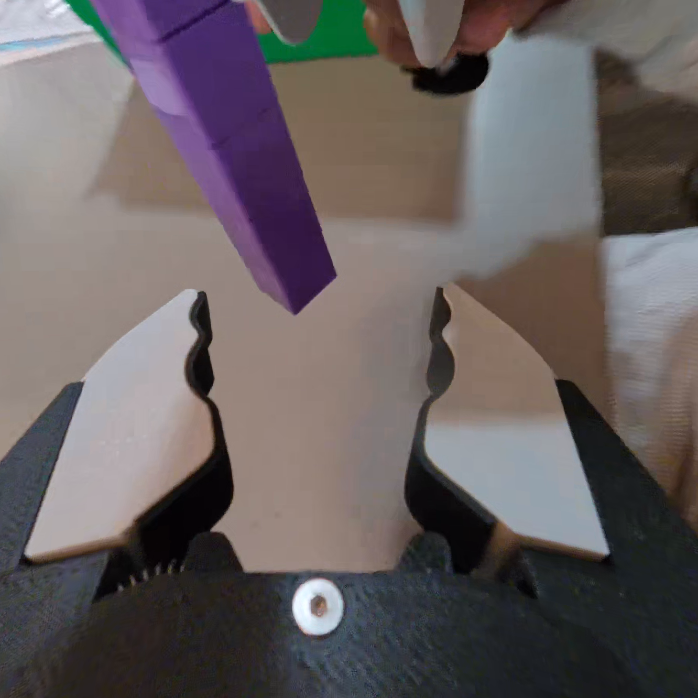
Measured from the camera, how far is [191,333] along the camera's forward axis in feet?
0.332

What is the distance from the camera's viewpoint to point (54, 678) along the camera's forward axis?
0.149ft

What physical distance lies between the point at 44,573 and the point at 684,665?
0.262 ft

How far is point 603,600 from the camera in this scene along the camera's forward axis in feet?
0.193

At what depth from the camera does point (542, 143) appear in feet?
0.765

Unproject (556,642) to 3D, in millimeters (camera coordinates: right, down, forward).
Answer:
(23, 32, 51)

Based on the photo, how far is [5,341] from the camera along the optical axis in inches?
11.23

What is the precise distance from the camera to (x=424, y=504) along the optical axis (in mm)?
77

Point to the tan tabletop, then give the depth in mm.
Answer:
(13,306), 295 mm

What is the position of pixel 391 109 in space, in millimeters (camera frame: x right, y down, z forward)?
(27, -160, 268)

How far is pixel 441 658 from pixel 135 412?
0.209 feet

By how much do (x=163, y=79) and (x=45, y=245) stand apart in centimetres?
31.5

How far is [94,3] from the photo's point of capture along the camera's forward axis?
6.6 cm

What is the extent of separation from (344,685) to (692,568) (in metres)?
0.050

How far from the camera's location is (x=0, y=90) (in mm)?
405
